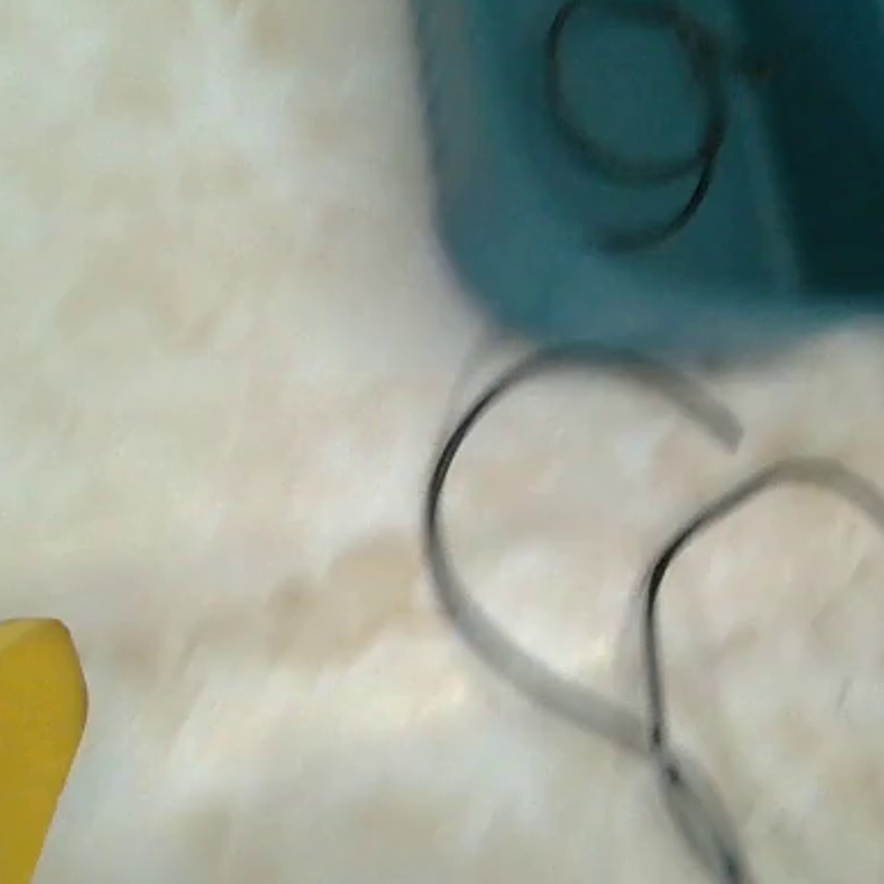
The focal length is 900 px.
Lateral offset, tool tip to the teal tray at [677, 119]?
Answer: 55 mm to the right.
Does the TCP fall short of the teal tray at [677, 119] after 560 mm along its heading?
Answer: No.
